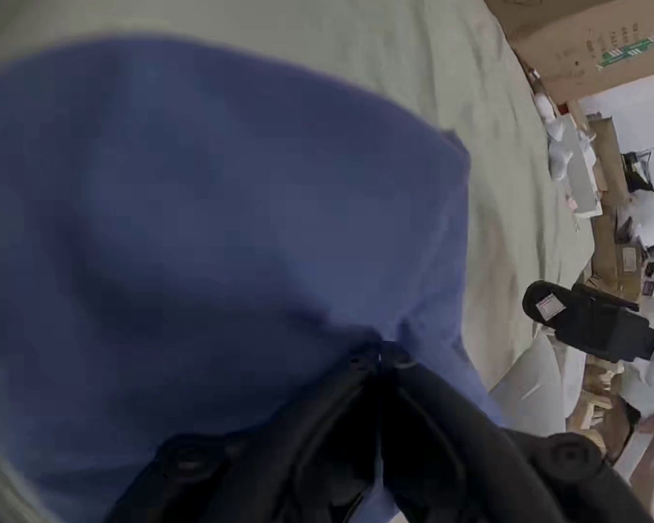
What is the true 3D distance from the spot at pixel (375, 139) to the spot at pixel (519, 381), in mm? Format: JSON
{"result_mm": 282}

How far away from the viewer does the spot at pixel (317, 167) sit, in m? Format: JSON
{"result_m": 0.125}

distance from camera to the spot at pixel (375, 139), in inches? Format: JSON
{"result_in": 5.5}

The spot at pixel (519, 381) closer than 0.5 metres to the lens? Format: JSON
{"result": true}

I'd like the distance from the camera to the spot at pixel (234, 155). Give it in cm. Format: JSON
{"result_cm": 10.7}

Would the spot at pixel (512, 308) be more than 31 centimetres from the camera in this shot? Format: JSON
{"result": false}

